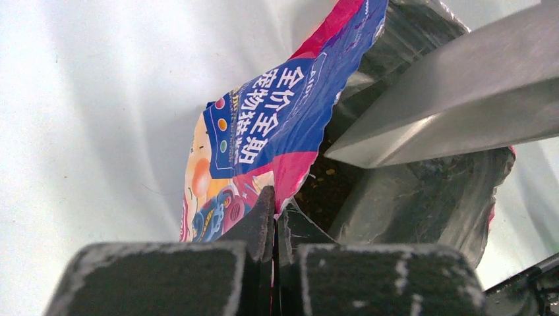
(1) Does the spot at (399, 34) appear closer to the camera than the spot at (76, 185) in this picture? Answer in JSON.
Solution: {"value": true}
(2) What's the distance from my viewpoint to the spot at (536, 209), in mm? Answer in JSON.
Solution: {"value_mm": 513}
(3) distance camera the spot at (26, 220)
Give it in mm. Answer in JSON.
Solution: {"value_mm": 349}
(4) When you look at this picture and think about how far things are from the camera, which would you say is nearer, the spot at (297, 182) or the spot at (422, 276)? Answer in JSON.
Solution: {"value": "spot at (422, 276)"}
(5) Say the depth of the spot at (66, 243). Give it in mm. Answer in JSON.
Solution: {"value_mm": 354}
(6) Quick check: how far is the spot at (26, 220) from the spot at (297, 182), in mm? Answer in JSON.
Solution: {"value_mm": 406}
